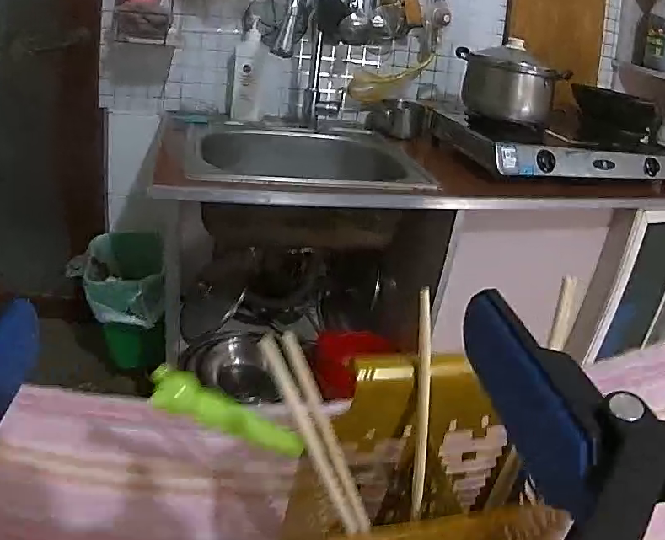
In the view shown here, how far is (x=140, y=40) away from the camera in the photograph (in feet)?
3.56

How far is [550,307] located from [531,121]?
51.3 cm

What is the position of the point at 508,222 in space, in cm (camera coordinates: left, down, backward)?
(-40.1, -9.2, -113.6)

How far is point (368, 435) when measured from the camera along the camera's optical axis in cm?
28.3

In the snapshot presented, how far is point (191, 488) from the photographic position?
35.3cm

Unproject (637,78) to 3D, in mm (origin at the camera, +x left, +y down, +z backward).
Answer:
(-1182, -629, -1627)

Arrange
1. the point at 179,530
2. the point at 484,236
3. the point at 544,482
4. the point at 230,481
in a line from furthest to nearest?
the point at 484,236 > the point at 230,481 > the point at 179,530 > the point at 544,482

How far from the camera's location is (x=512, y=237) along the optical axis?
1165 millimetres

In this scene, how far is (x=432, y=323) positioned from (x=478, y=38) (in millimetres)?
877

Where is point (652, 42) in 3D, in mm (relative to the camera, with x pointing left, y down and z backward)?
(-1181, -709, -1473)

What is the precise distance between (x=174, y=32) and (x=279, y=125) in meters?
0.38

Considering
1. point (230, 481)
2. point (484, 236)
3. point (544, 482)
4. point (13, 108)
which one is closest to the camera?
point (544, 482)

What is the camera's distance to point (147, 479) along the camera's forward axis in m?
0.35

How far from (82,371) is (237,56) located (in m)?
1.02

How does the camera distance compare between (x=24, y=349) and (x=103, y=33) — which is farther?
(x=103, y=33)

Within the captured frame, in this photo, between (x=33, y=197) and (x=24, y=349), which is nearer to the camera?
(x=24, y=349)

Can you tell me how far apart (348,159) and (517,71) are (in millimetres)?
459

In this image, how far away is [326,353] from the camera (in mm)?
1312

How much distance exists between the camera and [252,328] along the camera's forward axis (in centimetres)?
135.4

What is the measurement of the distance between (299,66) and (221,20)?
246mm

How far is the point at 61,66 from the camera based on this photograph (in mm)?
1215

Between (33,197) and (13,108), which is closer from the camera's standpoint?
(13,108)

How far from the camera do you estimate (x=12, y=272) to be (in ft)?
4.88
